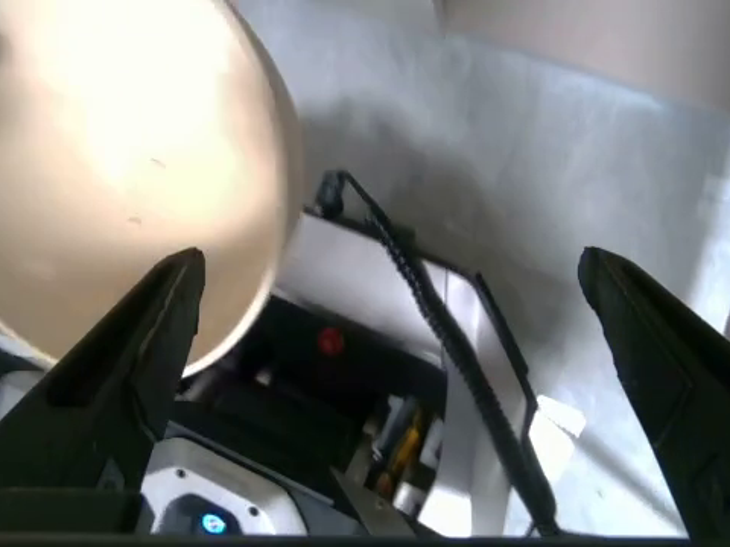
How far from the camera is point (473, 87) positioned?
0.684m

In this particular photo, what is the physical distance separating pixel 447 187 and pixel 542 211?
0.133 m

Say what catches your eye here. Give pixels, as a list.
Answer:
- cream bowl [101,167]

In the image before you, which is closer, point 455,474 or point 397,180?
point 455,474

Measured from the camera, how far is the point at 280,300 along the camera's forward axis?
1.895ft

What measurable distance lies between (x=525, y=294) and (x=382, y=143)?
0.978 feet

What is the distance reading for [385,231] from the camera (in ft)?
1.886

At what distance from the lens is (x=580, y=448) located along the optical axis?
732 mm

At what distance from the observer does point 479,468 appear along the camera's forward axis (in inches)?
20.80

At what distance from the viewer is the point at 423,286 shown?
529 mm

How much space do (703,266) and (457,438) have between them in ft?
1.252

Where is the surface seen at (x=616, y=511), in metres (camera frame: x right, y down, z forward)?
(0.370, 0.350, 0.730)

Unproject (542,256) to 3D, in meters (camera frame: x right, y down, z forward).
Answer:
(0.243, -0.024, 0.681)

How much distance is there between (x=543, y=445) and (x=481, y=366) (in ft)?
1.029

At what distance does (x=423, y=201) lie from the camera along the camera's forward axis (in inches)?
28.60

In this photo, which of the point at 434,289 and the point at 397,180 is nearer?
the point at 434,289

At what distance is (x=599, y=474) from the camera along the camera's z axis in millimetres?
728
